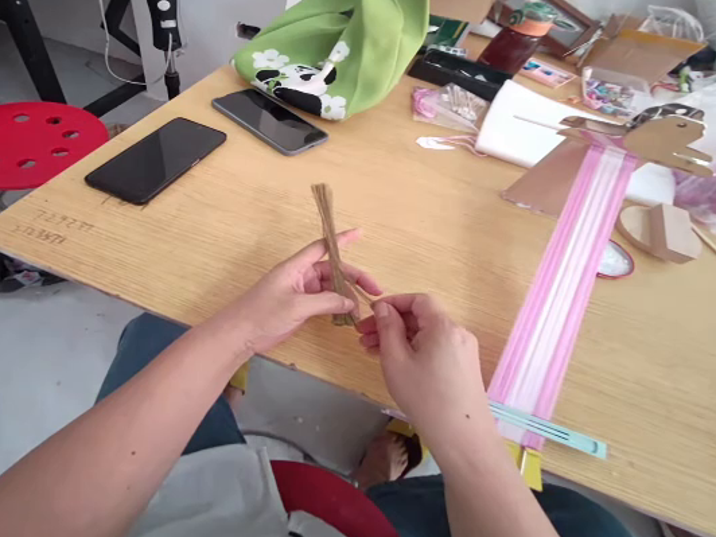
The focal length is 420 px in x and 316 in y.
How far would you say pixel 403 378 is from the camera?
1.009ft

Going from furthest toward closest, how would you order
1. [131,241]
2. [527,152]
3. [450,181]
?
1. [527,152]
2. [450,181]
3. [131,241]

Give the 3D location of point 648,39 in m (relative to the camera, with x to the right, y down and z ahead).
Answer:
(0.519, -0.534, 0.731)

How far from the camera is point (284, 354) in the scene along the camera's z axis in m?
0.38

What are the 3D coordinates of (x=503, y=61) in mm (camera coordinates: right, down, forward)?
(263, -482, 706)

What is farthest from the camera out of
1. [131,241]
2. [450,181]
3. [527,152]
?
[527,152]

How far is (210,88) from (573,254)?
512 millimetres

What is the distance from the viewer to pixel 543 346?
413mm

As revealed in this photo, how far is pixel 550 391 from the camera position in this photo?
0.41 meters

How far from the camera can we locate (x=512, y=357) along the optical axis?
408mm

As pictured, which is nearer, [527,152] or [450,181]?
[450,181]

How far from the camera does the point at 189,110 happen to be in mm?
477

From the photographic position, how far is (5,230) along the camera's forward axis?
0.36 meters

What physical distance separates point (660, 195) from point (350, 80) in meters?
0.46

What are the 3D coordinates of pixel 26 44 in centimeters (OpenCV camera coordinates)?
(-87.9, -76.9, 85.3)

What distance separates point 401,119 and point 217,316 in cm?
46.4

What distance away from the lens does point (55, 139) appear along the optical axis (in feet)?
2.40

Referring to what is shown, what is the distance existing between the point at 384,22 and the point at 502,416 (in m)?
0.54

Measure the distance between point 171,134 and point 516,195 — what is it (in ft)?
5.52

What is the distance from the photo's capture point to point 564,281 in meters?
0.42

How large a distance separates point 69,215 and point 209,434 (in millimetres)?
363

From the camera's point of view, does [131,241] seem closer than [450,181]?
Yes

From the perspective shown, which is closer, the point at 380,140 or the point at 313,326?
the point at 313,326
